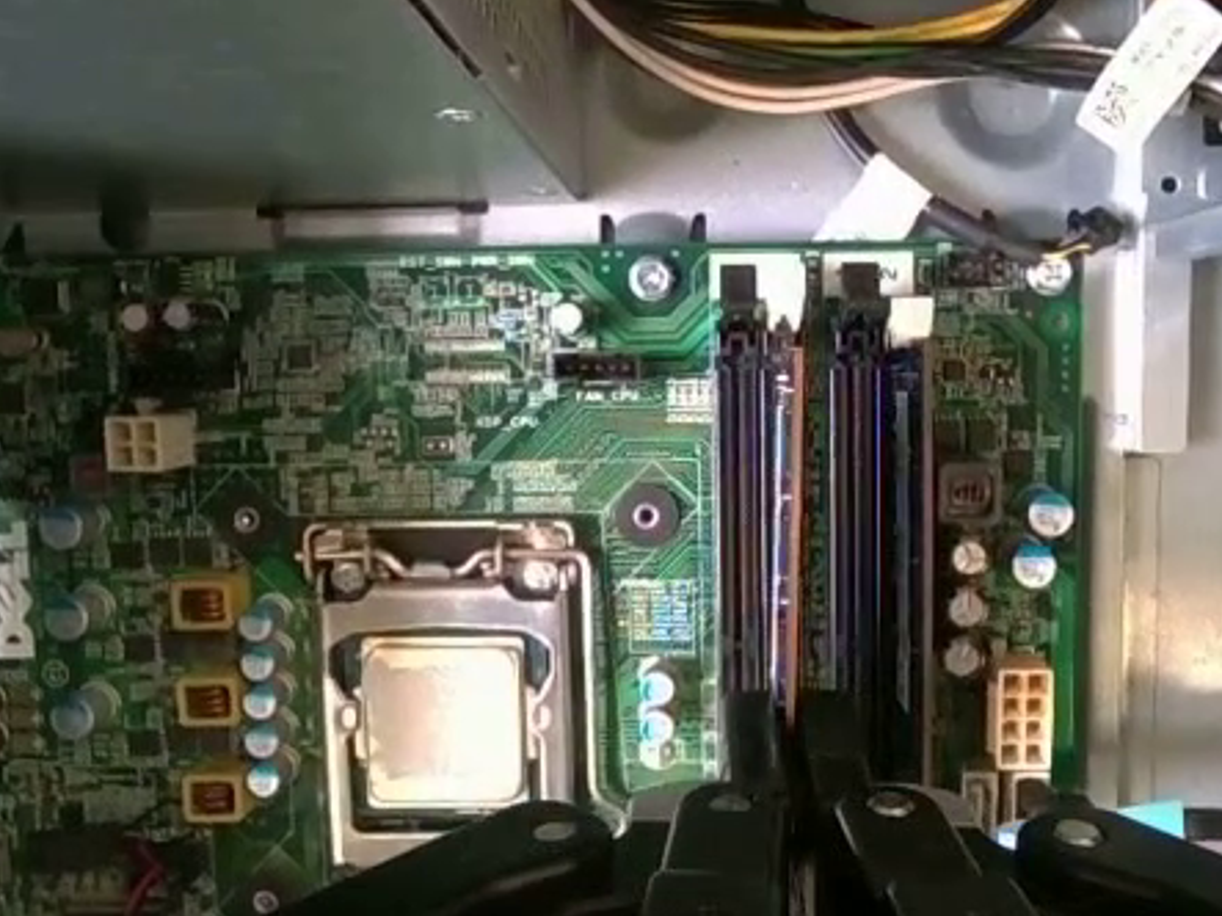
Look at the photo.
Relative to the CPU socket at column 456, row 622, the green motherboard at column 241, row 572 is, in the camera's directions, 41 millimetres left, 9 millimetres up and 3 millimetres forward.
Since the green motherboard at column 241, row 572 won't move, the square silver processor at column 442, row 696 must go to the left in the image to meet it.
